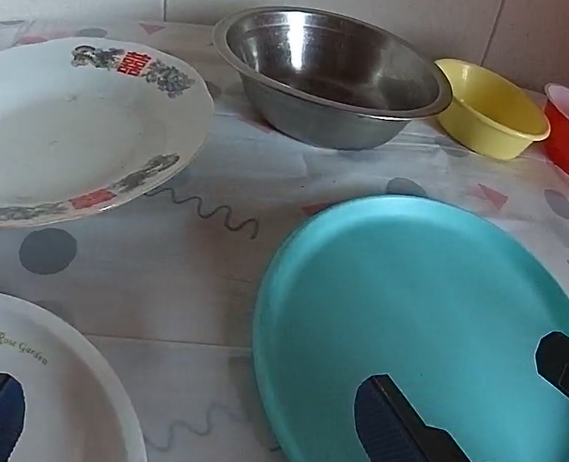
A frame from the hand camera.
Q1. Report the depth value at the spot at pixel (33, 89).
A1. Approx. 290 millimetres

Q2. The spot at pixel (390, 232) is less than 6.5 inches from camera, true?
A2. No

